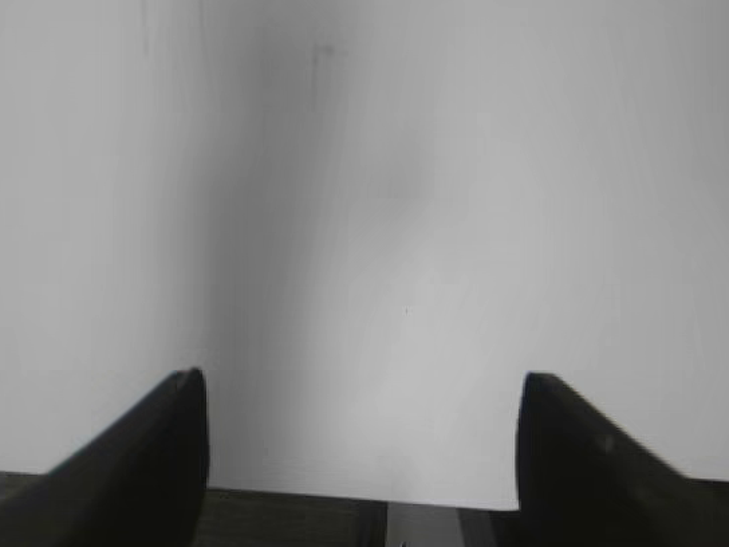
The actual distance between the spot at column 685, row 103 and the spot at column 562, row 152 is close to 5.3cm.
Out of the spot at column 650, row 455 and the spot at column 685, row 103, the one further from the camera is the spot at column 685, row 103.
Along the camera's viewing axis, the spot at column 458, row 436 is 31.3cm out.
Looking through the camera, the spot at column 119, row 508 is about 8.1cm away.
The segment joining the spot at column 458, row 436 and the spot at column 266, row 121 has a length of 16.9cm.
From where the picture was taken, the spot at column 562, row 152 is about 28.3cm away.
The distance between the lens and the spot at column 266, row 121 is 28.3cm.
